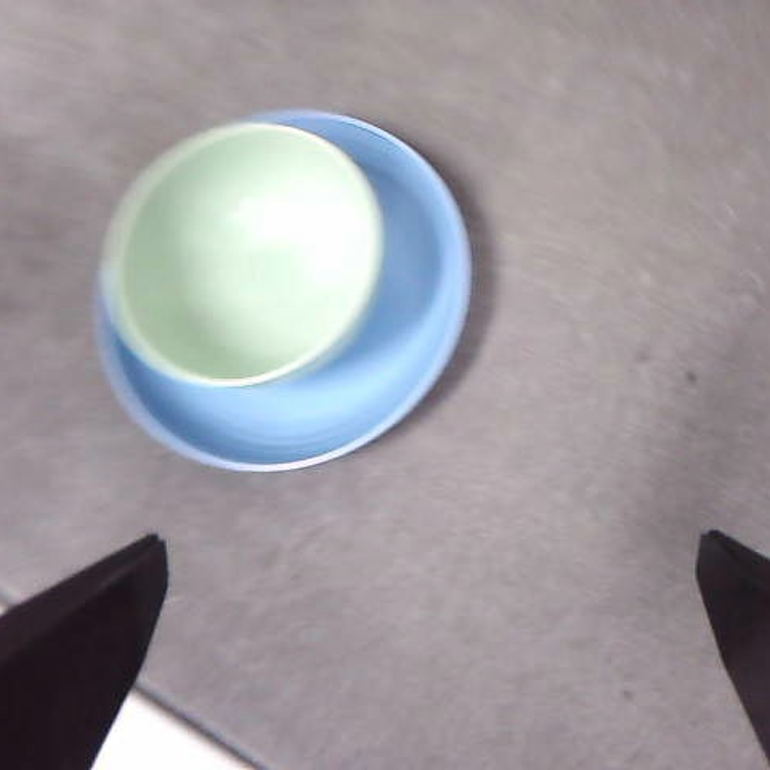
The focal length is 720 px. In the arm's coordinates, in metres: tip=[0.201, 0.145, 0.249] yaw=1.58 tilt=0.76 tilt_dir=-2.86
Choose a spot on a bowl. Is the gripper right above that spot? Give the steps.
Bowl: pixel (246, 255)
Going straight down, the gripper lands at: (549, 617)
Gap right in the picture ≈ -0.152 m
Gap up in the picture ≈ 0.186 m
Picture right, in the arm's axes = (cos(yaw), sin(yaw)) = (cos(1.58), sin(1.58)) = (-0.009, 1.000)
Picture up, in the arm's axes = (-sin(yaw), cos(yaw)) = (-1.000, -0.009)
Move = gap right × picture right + gap up × picture up = -0.152 × (-0.009, 1.000) + 0.186 × (-1.000, -0.009) = (-0.185, -0.154) m
Goal = tip + move = (0.201, 0.145) + (-0.185, -0.154) = (0.016, -0.009) m
Length of the move = √((-0.185)² + (-0.154)²) = 0.241 m
Lined up (within 0.02 m)? 0.241 ≥ 0.02, so no
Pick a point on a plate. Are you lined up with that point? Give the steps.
Plate: pixel (419, 307)
Going straight down, the gripper lands at: (549, 617)
Gap right in the picture ≈ -0.059 m
Gap up in the picture ≈ 0.154 m
Picture right, in the arm's axes = (cos(yaw), sin(yaw)) = (cos(1.58), sin(1.58)) = (-0.009, 1.000)
Picture up, in the arm's axes = (-sin(yaw), cos(yaw)) = (-1.000, -0.009)
Move = gap right × picture right + gap up × picture up = -0.059 × (-0.009, 1.000) + 0.154 × (-1.000, -0.009) = (-0.153, -0.060) m
Goal = tip + move = (0.201, 0.145) + (-0.153, -0.060) = (0.048, 0.085) m
Length of the move = √((-0.153)² + (-0.060)²) = 0.164 m
Lined up (within 0.02 m)? 0.164 ≥ 0.02, so no
